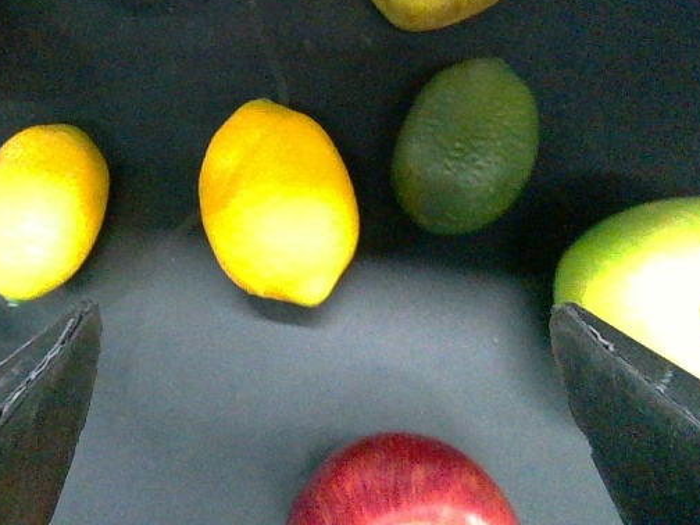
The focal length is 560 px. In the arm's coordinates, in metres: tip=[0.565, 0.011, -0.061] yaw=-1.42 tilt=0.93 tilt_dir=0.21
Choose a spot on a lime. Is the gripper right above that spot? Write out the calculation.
Lime: at (467, 143)
Going straight down, the gripper lands at: (317, 387)
Error right in the image ≈ 0.060 m
Error up in the image ≈ 0.087 m
Image right, in the arm's axes = (cos(yaw), sin(yaw)) = (cos(-1.42), sin(-1.42)) = (0.150, -0.989)
Image up, in the arm's axes = (-sin(yaw), cos(yaw)) = (0.989, 0.150)
Move = error right × image right + error up × image up = 0.060 × (0.150, -0.989) + 0.087 × (0.989, 0.150) = (0.095, -0.046) m
New position = tip + move = (0.565, 0.011) + (0.095, -0.046) = (0.660, -0.035) m
Distance to move = √(0.095² + (-0.046)²) = 0.106 m
Lined up (within 0.02 m)? 0.106 ≥ 0.02, so no
